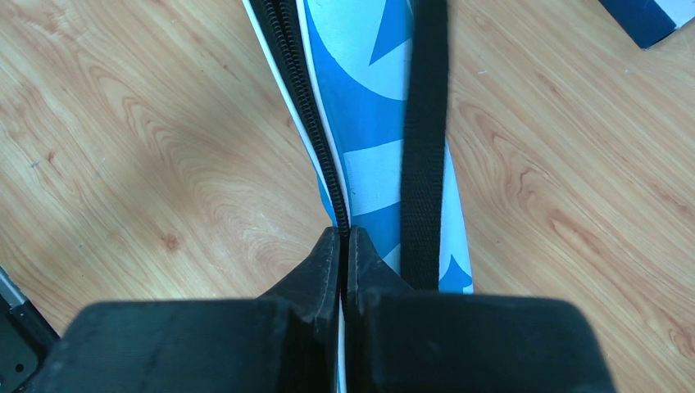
Depth reading at the spot at pixel 324,377?
64 millimeters.
Depth reading at the spot at pixel 569,29?
309 millimeters.
Depth reading at the spot at pixel 424,184?
151 millimeters.
Depth reading at the spot at pixel 463,321?
33 millimeters.
Depth reading at the spot at pixel 339,295?
91 millimeters.
Depth reading at the spot at pixel 344,146?
137 millimeters.
